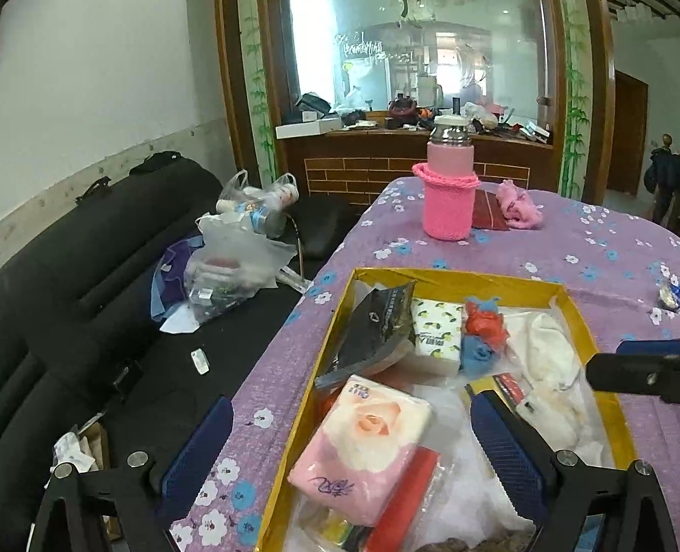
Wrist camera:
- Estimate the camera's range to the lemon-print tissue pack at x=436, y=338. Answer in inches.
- 9.5 inches.
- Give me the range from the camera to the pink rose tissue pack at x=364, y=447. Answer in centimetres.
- 14.3 centimetres.
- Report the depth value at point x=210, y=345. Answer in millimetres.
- 772 millimetres.
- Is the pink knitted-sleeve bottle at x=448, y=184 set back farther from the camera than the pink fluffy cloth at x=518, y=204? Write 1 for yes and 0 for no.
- 0
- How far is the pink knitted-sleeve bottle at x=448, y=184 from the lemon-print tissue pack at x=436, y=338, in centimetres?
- 24.4 centimetres.
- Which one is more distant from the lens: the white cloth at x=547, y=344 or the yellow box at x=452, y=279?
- The yellow box.
